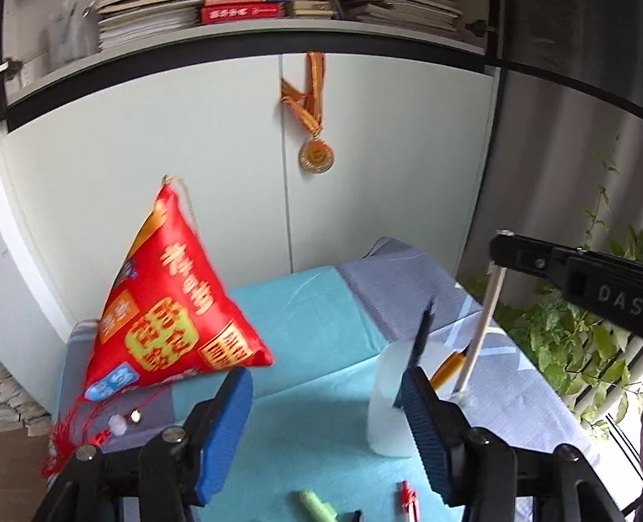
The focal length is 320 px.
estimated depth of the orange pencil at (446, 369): 225 millimetres
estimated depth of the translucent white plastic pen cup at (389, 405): 202 millimetres
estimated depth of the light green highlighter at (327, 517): 193 millimetres
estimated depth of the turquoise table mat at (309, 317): 396 millimetres
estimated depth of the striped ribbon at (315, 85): 499 millimetres
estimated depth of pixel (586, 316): 480 millimetres
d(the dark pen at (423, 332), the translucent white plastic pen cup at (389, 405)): 63 millimetres
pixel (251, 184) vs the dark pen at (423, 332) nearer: the dark pen at (423, 332)
